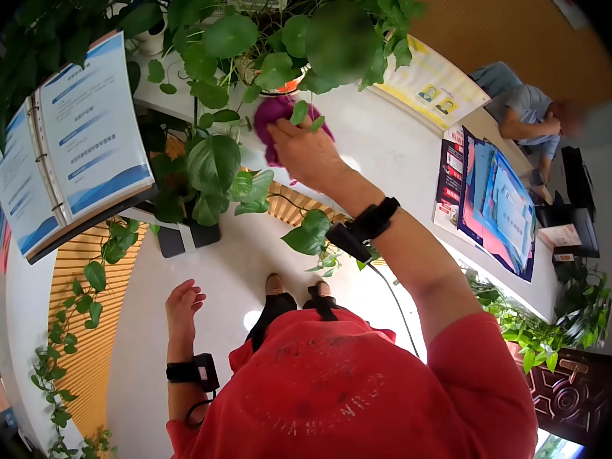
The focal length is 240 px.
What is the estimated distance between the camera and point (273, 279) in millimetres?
1165

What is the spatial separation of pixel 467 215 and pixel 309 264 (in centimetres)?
90.2

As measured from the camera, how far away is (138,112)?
1.119 feet

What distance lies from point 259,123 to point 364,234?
0.229 metres

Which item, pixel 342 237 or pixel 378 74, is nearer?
pixel 378 74

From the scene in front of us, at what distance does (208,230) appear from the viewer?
1.135 meters

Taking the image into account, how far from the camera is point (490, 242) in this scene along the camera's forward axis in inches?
15.97

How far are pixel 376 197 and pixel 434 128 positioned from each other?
0.265 meters

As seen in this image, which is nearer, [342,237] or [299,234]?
[342,237]

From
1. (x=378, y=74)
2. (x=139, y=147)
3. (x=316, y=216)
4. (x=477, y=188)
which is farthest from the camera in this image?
(x=316, y=216)

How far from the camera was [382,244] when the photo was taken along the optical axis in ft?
0.971

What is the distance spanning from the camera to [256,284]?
1.230 metres

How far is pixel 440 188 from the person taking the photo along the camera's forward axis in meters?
0.398

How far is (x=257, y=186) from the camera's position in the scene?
1.530ft

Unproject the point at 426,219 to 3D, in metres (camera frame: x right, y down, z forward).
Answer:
(0.216, -0.017, 0.383)

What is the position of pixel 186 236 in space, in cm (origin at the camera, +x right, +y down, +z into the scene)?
(-61.5, 3.9, 110.7)

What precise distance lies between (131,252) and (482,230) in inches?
60.09

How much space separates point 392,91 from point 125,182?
1.697 feet

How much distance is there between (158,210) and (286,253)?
66.5cm

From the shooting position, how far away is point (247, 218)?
1183 mm

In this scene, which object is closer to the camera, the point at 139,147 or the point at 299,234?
the point at 139,147

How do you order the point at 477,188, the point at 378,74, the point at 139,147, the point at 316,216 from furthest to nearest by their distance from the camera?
the point at 316,216 > the point at 477,188 > the point at 139,147 > the point at 378,74

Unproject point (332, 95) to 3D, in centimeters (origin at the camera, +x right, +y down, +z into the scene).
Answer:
(5.2, -25.3, 39.3)
